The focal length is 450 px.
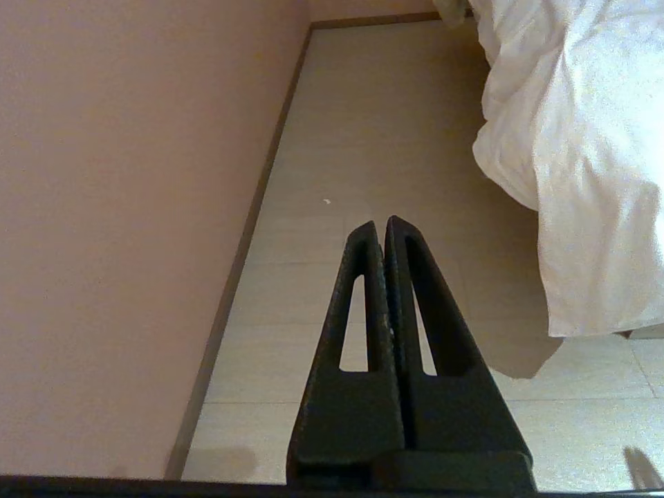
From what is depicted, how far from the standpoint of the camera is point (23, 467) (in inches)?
18.58

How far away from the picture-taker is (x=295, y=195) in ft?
4.33

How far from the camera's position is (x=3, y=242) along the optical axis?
1.500 ft

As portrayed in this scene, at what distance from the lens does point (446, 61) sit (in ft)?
6.06

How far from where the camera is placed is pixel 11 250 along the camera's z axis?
466 millimetres

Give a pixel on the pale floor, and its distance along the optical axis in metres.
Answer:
(383, 137), 1.485 metres

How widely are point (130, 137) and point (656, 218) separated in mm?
711

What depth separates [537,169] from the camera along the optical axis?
1.987ft

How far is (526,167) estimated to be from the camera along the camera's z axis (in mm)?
631

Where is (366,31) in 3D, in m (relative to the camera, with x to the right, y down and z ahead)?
(0.168, -1.041, 2.157)

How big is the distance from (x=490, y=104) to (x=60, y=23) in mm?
647

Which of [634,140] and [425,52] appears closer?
[634,140]

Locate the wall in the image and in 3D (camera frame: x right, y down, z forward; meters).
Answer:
(72, 207), at (-0.316, -0.051, 0.554)

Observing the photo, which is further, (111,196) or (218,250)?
(218,250)

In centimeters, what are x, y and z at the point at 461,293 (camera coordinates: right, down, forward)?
(29.3, 10.1, 99.8)

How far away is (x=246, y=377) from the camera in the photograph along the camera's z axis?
0.91 metres

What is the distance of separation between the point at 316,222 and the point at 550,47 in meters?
0.72

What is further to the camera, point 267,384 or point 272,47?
point 272,47

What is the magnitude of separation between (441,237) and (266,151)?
0.60 meters
